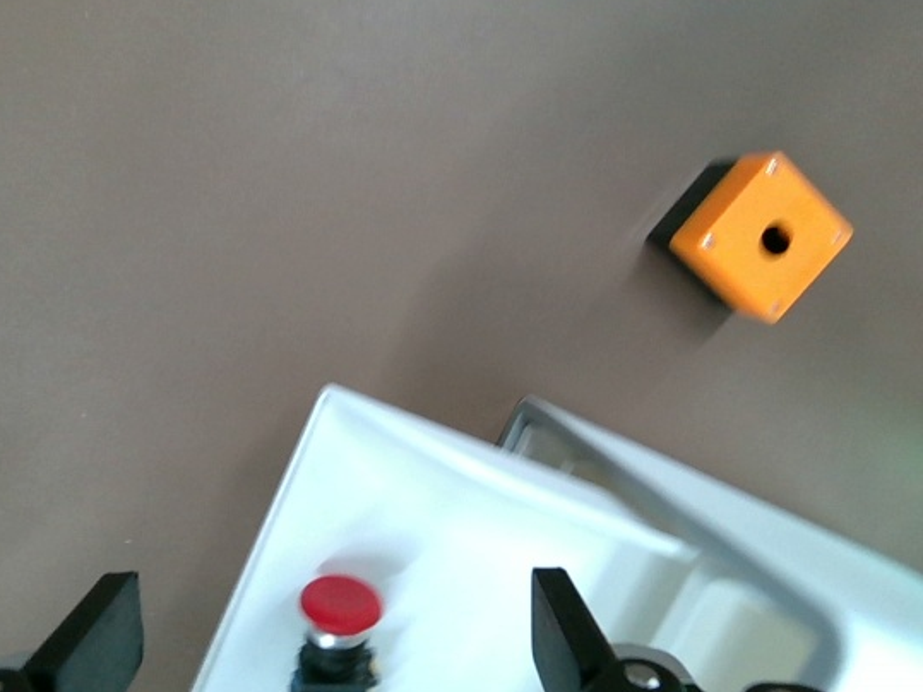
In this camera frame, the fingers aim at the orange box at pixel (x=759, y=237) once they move up.
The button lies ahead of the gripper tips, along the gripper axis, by 12.5 cm.
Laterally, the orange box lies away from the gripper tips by 24.6 cm right.
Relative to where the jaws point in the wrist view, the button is 7.5 cm down.
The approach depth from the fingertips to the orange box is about 24.9 cm.
